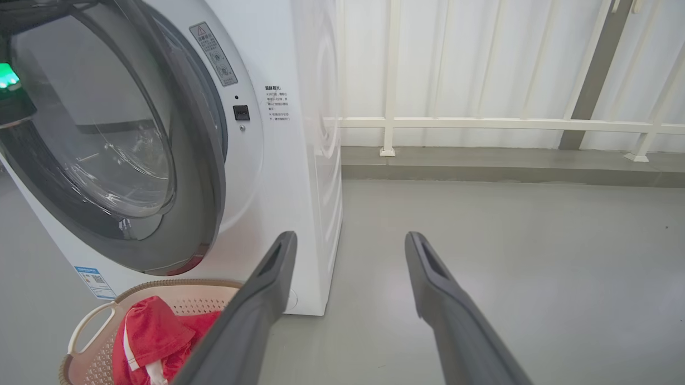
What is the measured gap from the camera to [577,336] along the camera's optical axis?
559 mm

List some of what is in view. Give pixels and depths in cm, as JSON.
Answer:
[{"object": "washing machine", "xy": [297, 162], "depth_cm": 43.5}]

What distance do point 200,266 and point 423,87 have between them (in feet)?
4.01

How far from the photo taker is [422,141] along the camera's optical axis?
147.8 centimetres

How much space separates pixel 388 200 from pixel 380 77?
0.60 metres

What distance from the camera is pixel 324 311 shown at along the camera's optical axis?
64.9 centimetres

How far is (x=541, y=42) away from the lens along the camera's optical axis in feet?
3.68

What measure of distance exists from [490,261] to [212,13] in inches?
33.82

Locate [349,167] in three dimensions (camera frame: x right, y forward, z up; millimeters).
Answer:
(32, 1312, 117)

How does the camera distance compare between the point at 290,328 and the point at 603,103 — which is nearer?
the point at 290,328

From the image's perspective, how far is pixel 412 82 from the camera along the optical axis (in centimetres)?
133.4

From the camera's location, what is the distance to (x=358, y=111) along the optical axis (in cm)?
140.1

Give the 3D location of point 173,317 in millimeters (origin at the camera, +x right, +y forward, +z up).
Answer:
(-292, 447, -215)

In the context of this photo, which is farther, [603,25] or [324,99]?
[603,25]

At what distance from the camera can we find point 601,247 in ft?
2.69

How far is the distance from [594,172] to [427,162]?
2.382 feet

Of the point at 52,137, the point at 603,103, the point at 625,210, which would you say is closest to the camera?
the point at 52,137

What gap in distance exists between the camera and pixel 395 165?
128.8cm
